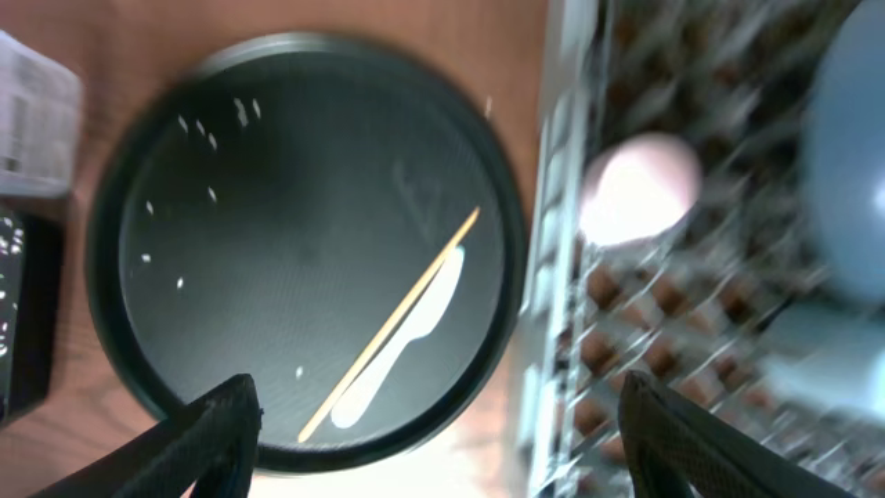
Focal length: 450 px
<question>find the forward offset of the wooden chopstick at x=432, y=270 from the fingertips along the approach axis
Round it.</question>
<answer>~10 in</answer>
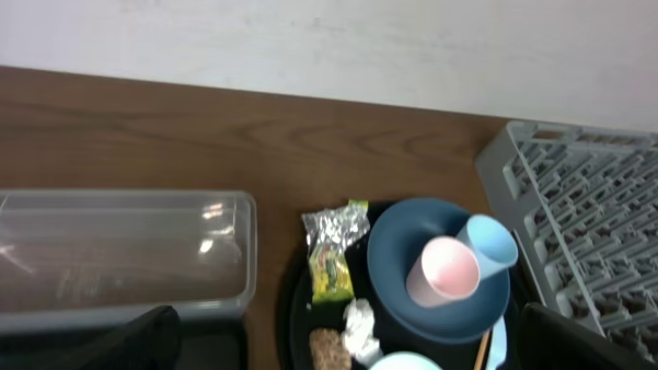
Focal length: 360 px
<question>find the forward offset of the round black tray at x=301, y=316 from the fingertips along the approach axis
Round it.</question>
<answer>~10 in</answer>
